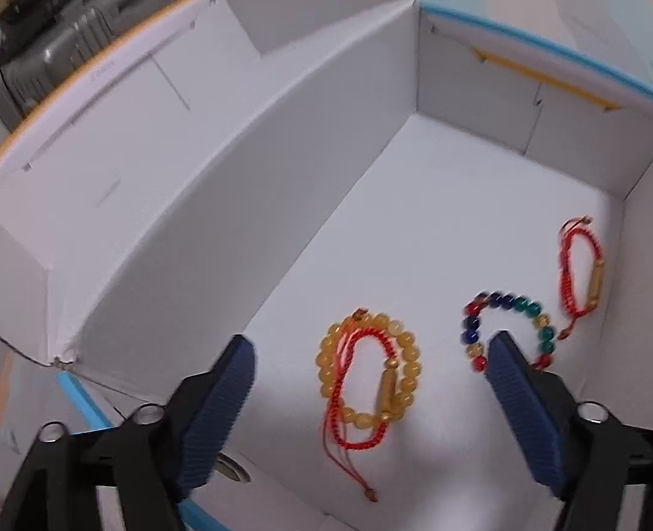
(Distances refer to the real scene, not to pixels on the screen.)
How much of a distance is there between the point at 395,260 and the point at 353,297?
1.60 inches

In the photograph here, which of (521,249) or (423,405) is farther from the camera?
(521,249)

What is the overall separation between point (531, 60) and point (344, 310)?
23.2 centimetres

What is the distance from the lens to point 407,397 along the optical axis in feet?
0.69

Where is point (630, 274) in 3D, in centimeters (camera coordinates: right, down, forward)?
(21.0, 0.9, 19.7)

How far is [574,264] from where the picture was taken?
237mm

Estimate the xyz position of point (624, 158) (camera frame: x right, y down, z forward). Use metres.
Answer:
(0.241, -0.086, 0.224)

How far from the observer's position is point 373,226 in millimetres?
280

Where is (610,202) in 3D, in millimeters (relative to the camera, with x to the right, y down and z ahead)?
(249, -54, 257)

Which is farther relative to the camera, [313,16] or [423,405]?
[313,16]

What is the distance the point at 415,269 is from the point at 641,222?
0.600ft

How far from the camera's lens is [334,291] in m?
0.26

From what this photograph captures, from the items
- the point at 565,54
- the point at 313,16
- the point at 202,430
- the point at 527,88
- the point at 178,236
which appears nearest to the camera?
the point at 202,430

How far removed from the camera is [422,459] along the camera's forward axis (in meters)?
0.20

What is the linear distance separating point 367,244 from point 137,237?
0.550ft

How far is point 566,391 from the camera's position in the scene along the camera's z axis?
0.07 meters

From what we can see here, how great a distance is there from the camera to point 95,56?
0.38 m

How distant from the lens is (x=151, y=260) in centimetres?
15.8

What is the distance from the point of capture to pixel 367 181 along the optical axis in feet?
0.99

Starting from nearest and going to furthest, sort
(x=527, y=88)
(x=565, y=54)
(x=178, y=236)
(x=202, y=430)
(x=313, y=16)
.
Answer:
(x=202, y=430)
(x=178, y=236)
(x=565, y=54)
(x=527, y=88)
(x=313, y=16)

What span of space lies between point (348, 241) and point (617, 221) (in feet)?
0.77

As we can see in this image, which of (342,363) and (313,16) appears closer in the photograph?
(342,363)

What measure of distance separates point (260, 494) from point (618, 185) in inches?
13.90
